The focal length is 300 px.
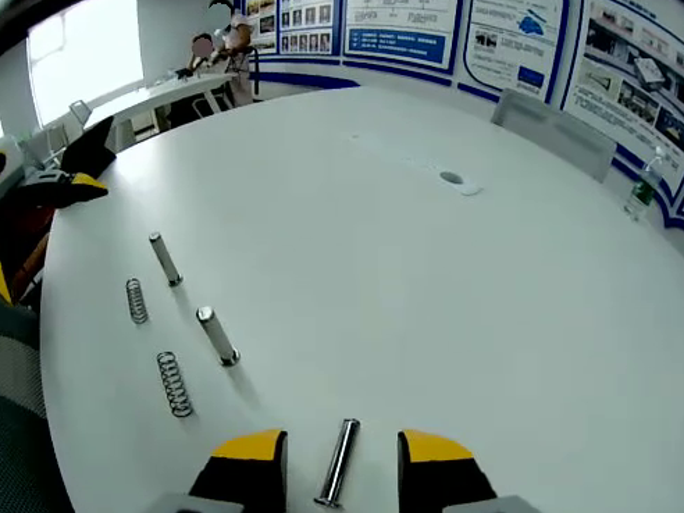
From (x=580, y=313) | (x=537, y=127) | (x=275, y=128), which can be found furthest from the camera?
(x=537, y=127)

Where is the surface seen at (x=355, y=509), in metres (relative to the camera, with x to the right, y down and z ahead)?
(0.008, 0.145, 0.122)

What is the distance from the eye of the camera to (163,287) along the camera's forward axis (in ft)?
0.81

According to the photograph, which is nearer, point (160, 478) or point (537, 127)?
point (160, 478)

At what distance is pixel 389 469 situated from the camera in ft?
0.47

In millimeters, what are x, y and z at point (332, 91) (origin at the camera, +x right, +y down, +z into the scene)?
(-33, -606, 947)

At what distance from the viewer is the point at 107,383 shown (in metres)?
0.17

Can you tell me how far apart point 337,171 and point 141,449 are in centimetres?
40.6

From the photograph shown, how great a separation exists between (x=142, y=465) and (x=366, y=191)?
0.38m

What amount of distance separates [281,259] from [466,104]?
2.23 metres

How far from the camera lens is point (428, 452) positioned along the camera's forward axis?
79 millimetres

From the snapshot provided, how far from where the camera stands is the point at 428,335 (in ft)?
0.71

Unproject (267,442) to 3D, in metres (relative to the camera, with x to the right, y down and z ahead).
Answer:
(-0.026, 0.064, 0.084)

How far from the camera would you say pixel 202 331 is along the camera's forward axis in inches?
8.37

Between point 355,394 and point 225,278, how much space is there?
15.6 cm

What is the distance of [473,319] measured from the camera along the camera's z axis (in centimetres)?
23.1

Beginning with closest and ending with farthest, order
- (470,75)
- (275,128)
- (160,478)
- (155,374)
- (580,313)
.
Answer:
(160,478) → (155,374) → (580,313) → (275,128) → (470,75)

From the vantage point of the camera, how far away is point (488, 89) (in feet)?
5.48

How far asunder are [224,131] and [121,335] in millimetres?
535

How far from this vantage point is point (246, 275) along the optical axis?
0.26m

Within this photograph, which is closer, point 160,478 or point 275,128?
point 160,478

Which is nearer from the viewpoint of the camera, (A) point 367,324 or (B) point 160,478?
(B) point 160,478

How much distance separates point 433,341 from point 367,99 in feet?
2.83
